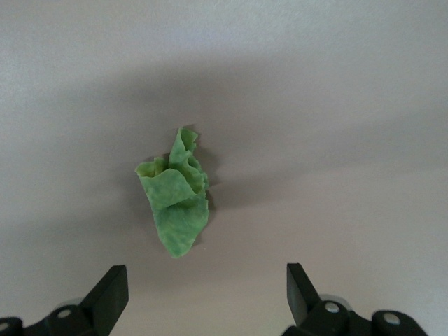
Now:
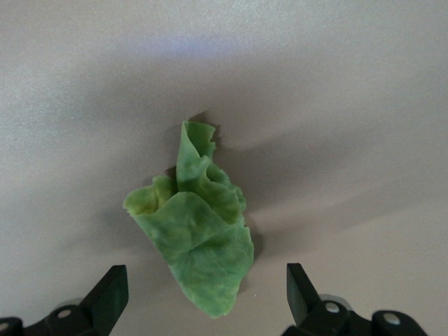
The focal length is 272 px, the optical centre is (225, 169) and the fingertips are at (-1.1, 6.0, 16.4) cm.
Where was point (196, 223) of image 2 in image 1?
[176, 189]
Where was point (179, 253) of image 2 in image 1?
[162, 205]
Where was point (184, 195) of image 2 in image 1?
[172, 171]
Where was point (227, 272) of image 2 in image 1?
[189, 227]
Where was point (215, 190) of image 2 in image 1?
[190, 171]
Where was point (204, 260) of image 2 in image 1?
[176, 215]
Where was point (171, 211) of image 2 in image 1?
[163, 178]
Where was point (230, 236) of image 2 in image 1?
[195, 203]
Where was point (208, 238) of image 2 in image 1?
[182, 200]
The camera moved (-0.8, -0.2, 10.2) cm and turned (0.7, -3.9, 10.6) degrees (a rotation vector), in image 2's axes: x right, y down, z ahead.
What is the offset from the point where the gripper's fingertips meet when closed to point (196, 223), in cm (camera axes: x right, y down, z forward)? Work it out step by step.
In image 1: (176, 189)
Lens distortion: small
Without the rotation = (176, 189) rotated by (-0.7, 3.9, -10.6) degrees = (200, 199)
Shift in y = 199 - 223 = -24 px
Pixels from centre = 199 - 169 = 30 px
Depth = (focal length * move down - pixels from centre * move ahead) / shift = (272 * (-0.2) - 30 * 10.2) / (-24) = (-54.4 - 306) / (-24) = -360.4 / (-24) = 15.0 cm
Right of the camera = (x - centre x) * depth / focal length = (196 - 225) * 15.0 / 272 = -1.6 cm
Down from the camera = (y - centre y) * depth / focal length = (223 - 169) * 15.0 / 272 = 3.0 cm
Offset = (right, down, depth) - fingertips = (-1.6, 3.0, 15.0) - (-1.1, 6.0, 16.4) = (-0.5, -3.0, -1.4) cm
Would closing now pinch that exact spot? no
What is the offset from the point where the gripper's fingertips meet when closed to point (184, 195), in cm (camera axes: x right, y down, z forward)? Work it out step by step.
In image 1: (172, 171)
Lens distortion: small
Without the rotation = (172, 171) rotated by (-0.7, 3.9, -10.6) degrees = (192, 182)
Shift in y = 182 - 195 = -13 px
Pixels from centre = 182 - 169 = 13 px
Depth = (focal length * move down - pixels from centre * move ahead) / shift = (272 * (-0.2) - 13 * 10.2) / (-13) = (-54.4 - 132.6) / (-13) = -187 / (-13) = 14.4 cm
Right of the camera = (x - centre x) * depth / focal length = (184 - 225) * 14.4 / 272 = -2.2 cm
Down from the camera = (y - centre y) * depth / focal length = (195 - 169) * 14.4 / 272 = 1.4 cm
Offset = (right, down, depth) - fingertips = (-2.2, 1.4, 14.4) - (-1.1, 6.0, 16.4) = (-1.1, -4.6, -2.0) cm
Would closing now pinch that exact spot? no
